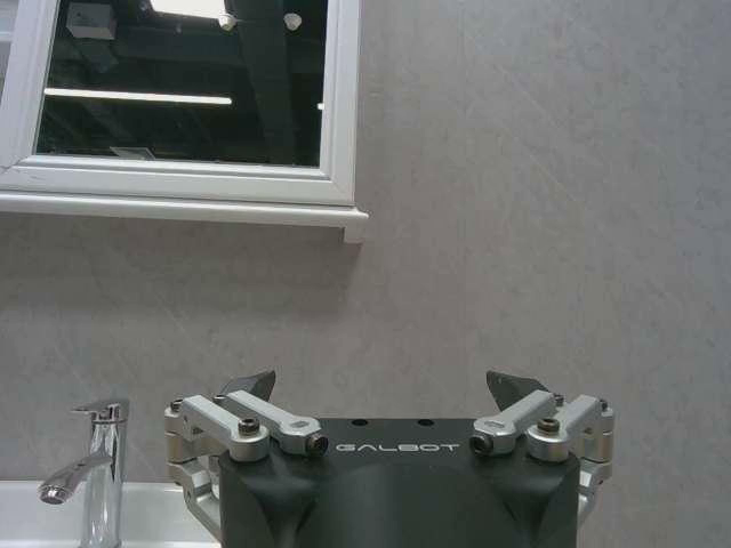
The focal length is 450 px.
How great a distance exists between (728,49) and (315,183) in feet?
2.66

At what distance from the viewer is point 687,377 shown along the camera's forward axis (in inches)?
27.76

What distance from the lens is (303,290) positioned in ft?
2.26

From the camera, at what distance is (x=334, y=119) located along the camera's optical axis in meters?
0.62

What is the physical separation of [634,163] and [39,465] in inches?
41.28

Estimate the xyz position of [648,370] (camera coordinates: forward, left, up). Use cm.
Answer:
(70.3, -46.1, -14.8)

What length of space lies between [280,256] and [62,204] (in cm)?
29.6

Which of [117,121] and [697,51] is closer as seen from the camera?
[117,121]

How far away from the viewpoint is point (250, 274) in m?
0.69

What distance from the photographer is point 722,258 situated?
0.74 meters

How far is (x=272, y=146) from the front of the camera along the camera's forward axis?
625 millimetres

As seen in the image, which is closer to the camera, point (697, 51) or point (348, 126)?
point (348, 126)

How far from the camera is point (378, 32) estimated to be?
0.77 metres

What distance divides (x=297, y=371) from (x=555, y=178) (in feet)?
1.74

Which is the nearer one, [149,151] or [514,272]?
[149,151]

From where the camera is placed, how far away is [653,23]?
0.80 metres

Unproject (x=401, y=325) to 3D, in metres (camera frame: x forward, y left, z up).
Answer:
(0.689, -0.065, -0.075)

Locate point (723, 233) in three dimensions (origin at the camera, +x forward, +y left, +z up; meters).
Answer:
(0.748, -0.620, 0.076)

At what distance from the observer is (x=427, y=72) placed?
0.77m

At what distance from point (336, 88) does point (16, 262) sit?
550 millimetres

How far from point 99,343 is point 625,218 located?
86.2cm
